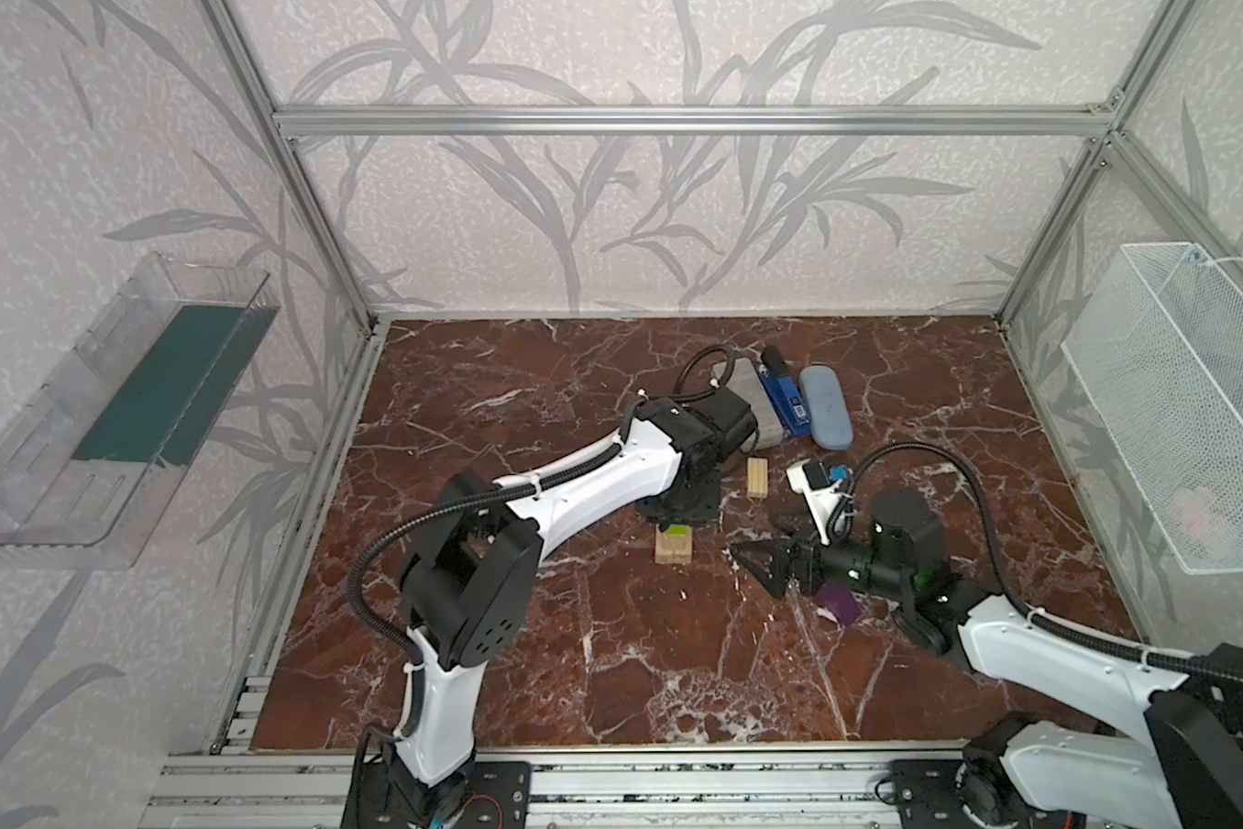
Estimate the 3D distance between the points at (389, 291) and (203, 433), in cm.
60.4
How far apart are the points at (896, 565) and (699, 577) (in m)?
0.32
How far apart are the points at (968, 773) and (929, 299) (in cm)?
83.3
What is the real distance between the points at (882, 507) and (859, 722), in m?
0.31
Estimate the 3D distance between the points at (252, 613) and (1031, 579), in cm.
108.0
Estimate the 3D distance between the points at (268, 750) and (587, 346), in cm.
72.5
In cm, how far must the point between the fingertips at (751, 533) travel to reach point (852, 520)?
13.3
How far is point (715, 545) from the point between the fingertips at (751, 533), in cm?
14.0
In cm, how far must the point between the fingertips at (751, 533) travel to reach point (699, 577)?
14.1
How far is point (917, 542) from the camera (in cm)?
64.4
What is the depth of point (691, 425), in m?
0.66
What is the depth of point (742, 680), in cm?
84.0
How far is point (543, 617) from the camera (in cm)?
88.9
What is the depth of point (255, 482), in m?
0.96
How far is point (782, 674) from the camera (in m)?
0.84
